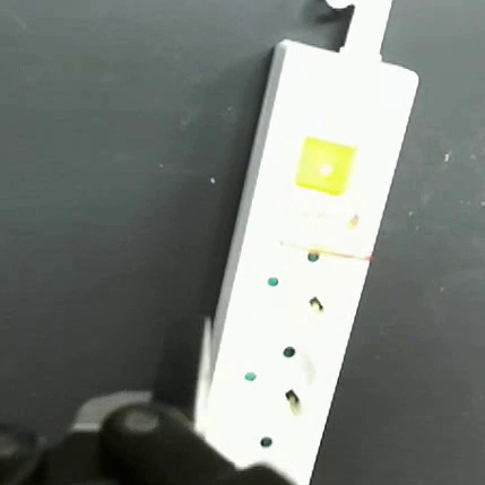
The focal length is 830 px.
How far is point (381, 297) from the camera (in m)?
0.371
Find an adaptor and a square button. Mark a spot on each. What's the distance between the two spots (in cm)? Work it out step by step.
Adaptor: at (311, 331), depth ≈ 33.7 cm
Square button: at (327, 167), depth ≈ 31.0 cm
Gap across the image ≈ 6.4 cm
Depth gap = 33.7 − 31.0 = 2.7 cm
Total distance = √(gap across the image² + depth gap²) = √(6.4² + 2.7²) = 6.9 cm
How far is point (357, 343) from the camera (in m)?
0.376
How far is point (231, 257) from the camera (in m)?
0.346
